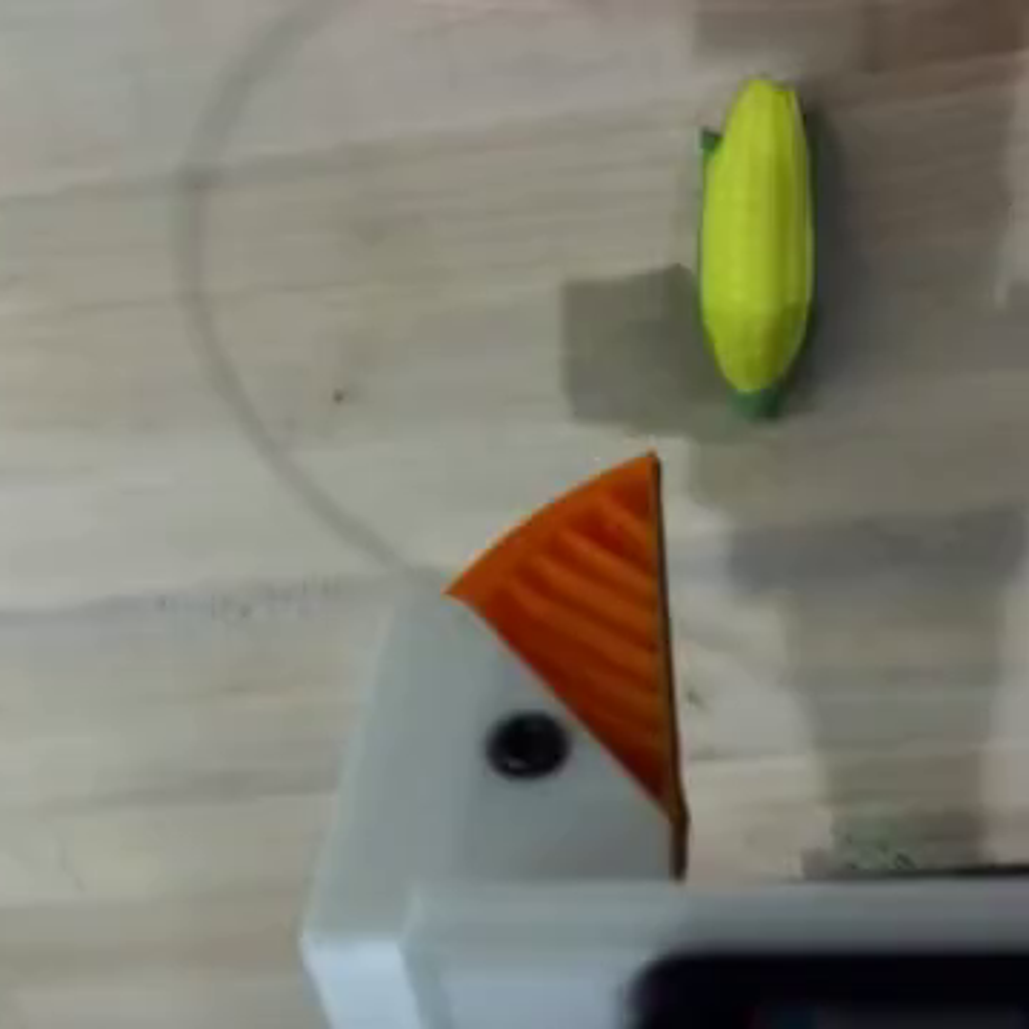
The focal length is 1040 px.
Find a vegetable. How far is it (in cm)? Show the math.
Pixel: (753, 235)
Opposite edges: (757, 78), (757, 415)
Apparent size = 415 - 78 = 337 px
Physical size ~ 10.0 cm
Depth = focal length * physical size / apparent size = 1040 * 10.0 / 337 = 30.9 cm
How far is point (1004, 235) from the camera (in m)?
0.320
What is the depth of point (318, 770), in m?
0.376
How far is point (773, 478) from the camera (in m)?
0.341
